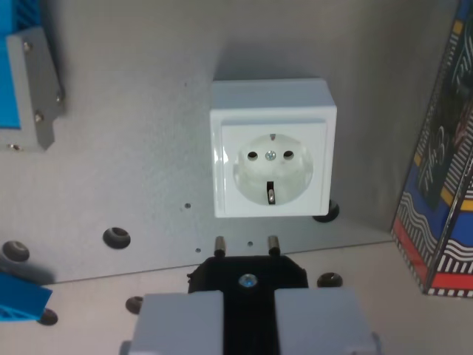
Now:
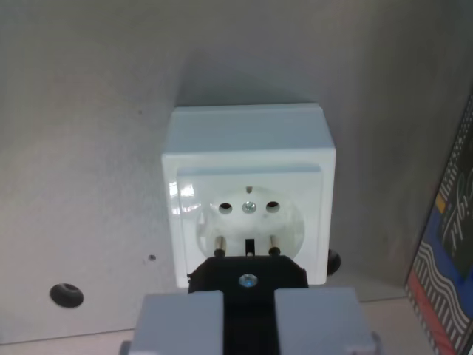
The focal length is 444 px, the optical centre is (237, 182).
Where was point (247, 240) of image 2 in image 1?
[268, 182]
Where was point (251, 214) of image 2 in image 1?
[272, 161]
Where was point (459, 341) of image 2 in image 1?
[430, 260]
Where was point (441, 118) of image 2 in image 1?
[417, 91]
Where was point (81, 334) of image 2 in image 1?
[126, 273]
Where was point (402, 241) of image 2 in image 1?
[388, 192]
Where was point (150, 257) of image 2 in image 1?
[186, 205]
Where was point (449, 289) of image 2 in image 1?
[423, 222]
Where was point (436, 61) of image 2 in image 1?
[413, 45]
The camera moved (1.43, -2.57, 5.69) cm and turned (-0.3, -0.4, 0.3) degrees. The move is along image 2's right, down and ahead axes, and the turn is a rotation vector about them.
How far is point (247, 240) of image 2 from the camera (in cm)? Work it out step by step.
Match in image 1: (268, 182)
Lens distortion: small
Corrected for the turn = (268, 182) rotated by (0.3, 0.4, -0.3) degrees = (271, 180)
Disparity in y = 180 - 240 = -60 px
Pixels from centre = 180 - 182 = -2 px
Depth = (focal length · move down - pixels from centre · move ahead) / disparity = (444 · (-2.57) - (-2) · 5.69) / (-60) = (-1141.08 - (-11.38)) / (-60) = -1129.7 / (-60) = 18.8 cm
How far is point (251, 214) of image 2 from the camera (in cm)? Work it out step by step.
Match in image 1: (272, 161)
Lens distortion: small
Corrected for the turn = (272, 161) rotated by (0.3, 0.4, -0.3) degrees = (275, 158)
Disparity in y = 158 - 214 = -56 px
Pixels from centre = 158 - 182 = -24 px
Depth = (focal length · move down - pixels from centre · move ahead) / disparity = (444 · (-2.57) - (-24) · 5.69) / (-56) = (-1141.08 - (-136.56)) / (-56) = -1004.52 / (-56) = 17.9 cm
